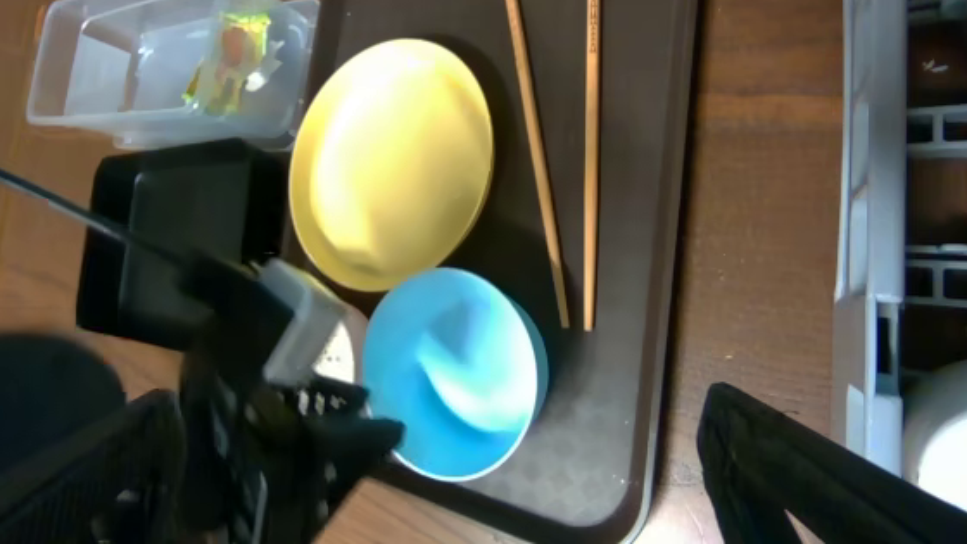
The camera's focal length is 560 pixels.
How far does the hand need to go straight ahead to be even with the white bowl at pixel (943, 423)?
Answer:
roughly 5.9 cm
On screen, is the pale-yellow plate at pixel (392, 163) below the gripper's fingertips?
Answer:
no
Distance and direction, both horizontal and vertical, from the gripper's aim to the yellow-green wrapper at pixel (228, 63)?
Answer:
left 15.6 cm and up 1.1 cm
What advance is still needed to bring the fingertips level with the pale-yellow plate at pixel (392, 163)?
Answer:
roughly 32.8 cm
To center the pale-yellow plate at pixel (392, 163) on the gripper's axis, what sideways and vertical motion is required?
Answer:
left 3.0 cm and down 5.6 cm
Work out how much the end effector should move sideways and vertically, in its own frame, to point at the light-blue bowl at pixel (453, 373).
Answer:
right 1.3 cm and down 15.8 cm
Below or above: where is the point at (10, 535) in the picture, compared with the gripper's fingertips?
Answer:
below
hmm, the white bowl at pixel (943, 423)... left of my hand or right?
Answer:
right
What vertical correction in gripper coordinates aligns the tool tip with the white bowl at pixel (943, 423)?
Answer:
down 5.2 cm
